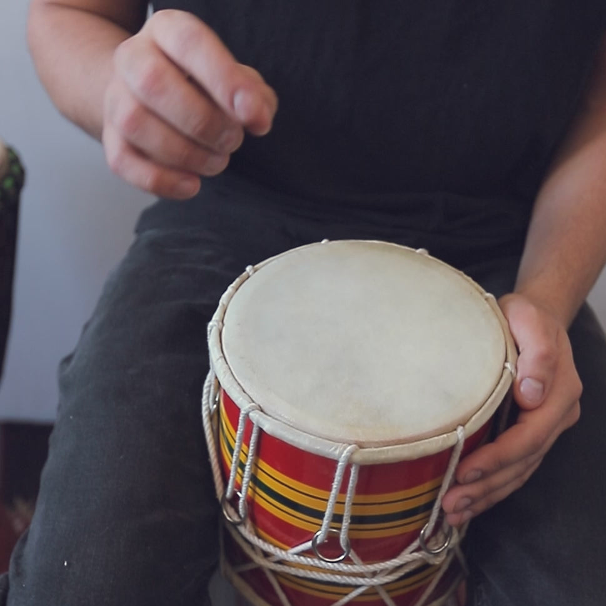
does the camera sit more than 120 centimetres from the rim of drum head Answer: no
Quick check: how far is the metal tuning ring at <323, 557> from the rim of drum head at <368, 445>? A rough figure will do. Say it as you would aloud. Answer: eleven centimetres
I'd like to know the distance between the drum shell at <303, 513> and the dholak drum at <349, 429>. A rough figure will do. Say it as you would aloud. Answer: eight centimetres
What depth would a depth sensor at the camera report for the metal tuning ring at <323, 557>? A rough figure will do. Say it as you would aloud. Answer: seventy-two centimetres
